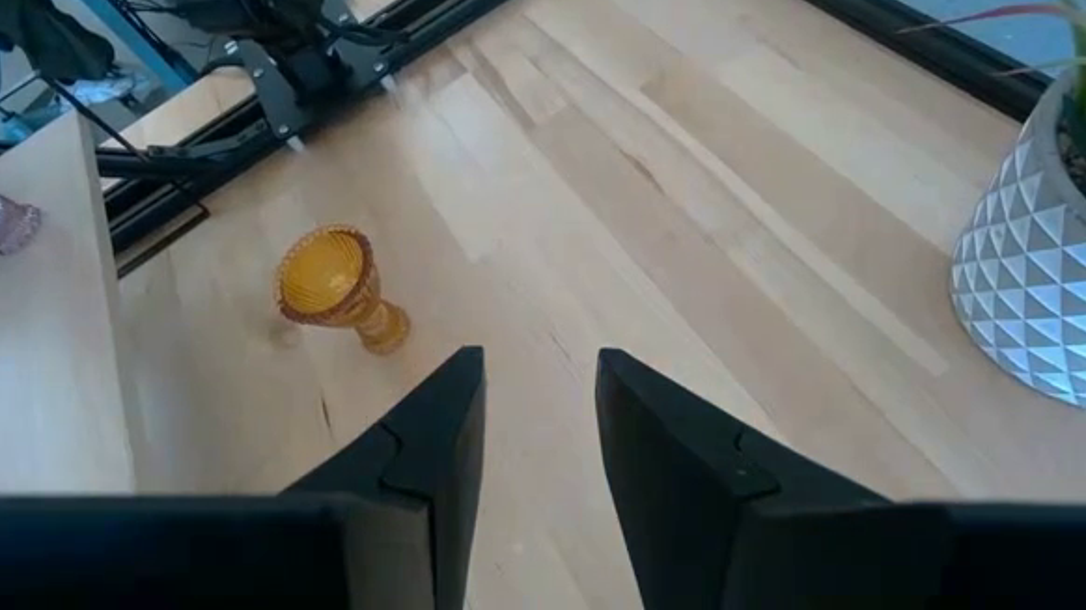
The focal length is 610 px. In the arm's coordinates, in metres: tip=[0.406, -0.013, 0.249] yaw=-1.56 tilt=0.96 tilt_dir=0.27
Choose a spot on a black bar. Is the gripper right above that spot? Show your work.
Black bar: at (960, 58)
Spot straight below the gripper: (675, 551)
Error right in the picture ≈ 0.226 m
Error up in the picture ≈ 0.286 m
Picture right, in the arm's axes = (cos(yaw), sin(yaw)) = (cos(-1.56), sin(-1.56)) = (0.011, -1.000)
Picture up, in the arm's axes = (-sin(yaw), cos(yaw)) = (1.000, 0.011)
Move = error right × picture right + error up × picture up = 0.226 × (0.011, -1.000) + 0.286 × (1.000, 0.011) = (0.288, -0.223) m
Target = tip + move = (0.406, -0.013) + (0.288, -0.223) = (0.694, -0.236) m
Distance to move = √(0.288² + (-0.223)²) = 0.364 m
Lined up (within 0.02 m)? 0.364 ≥ 0.02, so no
